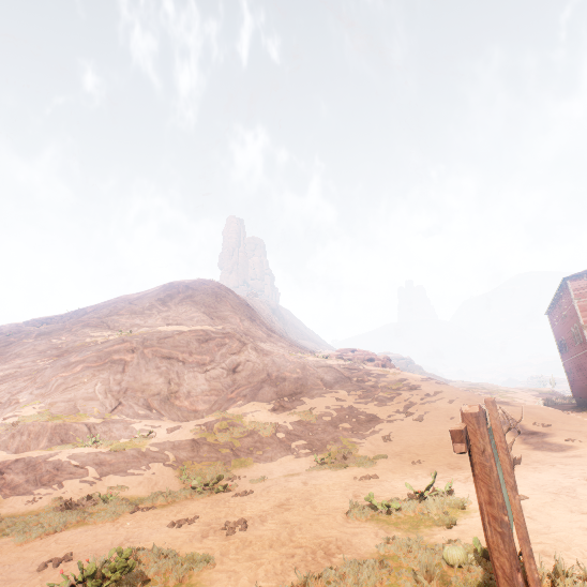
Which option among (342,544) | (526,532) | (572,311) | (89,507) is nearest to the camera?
(526,532)

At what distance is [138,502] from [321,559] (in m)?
8.27

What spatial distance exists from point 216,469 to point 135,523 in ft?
18.7

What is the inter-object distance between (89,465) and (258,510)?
9.16m

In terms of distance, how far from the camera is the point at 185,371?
25.4 m

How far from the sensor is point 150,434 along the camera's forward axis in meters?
17.9

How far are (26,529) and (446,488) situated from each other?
11.1 meters

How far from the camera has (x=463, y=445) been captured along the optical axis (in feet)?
6.27

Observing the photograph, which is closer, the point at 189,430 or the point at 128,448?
the point at 128,448

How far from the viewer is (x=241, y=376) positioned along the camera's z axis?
85.7 ft

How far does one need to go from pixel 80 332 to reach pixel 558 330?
50568 mm

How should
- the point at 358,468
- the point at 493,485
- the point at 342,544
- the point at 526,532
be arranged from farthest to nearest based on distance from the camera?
the point at 358,468 → the point at 342,544 → the point at 526,532 → the point at 493,485

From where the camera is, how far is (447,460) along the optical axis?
1274 cm

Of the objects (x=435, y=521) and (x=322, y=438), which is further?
(x=322, y=438)

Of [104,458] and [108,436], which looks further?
[108,436]

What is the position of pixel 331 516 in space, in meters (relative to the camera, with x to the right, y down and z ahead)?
(0.89, 5.23, 7.72)

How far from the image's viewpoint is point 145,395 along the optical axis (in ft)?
72.1

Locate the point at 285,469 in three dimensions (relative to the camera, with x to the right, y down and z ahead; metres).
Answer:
(-0.33, 7.63, 14.42)

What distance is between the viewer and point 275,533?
7.01 metres

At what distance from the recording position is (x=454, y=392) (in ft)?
73.5

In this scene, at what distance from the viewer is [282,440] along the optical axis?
1729 cm

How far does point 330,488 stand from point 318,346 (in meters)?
67.8

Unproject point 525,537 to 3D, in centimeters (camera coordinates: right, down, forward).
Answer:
(284, 300, 395)
